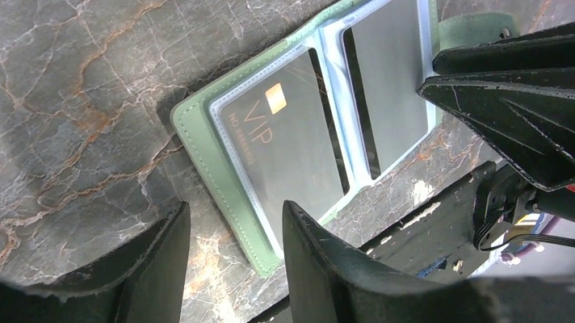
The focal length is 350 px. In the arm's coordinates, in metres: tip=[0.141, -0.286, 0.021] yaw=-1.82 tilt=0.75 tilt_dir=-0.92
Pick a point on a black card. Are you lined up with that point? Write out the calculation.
Black card: at (278, 121)
Spot straight below the gripper: (226, 203)
Offset right in the image ≈ 0.024 m
Offset up in the image ≈ 0.035 m
Image right, in the arm's axes = (cos(yaw), sin(yaw)) = (cos(-1.82), sin(-1.82)) = (-0.247, -0.969)
Image up, in the arm's axes = (-sin(yaw), cos(yaw)) = (0.969, -0.247)
Move = offset right × image right + offset up × image up = 0.024 × (-0.247, -0.969) + 0.035 × (0.969, -0.247) = (0.028, -0.032) m
New position = tip + move = (0.141, -0.286) + (0.028, -0.032) = (0.169, -0.318) m
Length of the move = √(0.028² + (-0.032)²) = 0.043 m
Lined up (within 0.02 m)? 0.043 ≥ 0.02, so no
